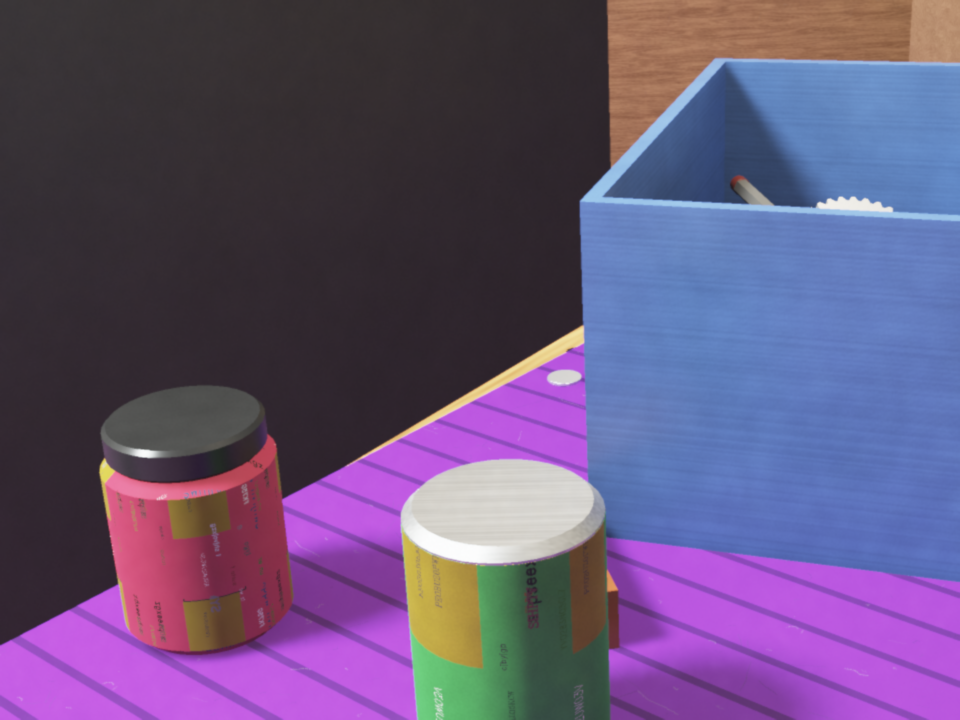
| camera range to the coin at (564, 378) | 911mm |
| the jar at (196, 519) z distance from camera | 630mm |
| the spot at pixel (518, 325) camera range | 1395mm |
| 3D dist the coin at (564, 378) to the jar at (196, 519) | 333mm |
| depth to the spot at pixel (797, 166) | 933mm |
| 3D dist the spot at pixel (518, 325) to the spot at pixel (923, 475) | 748mm |
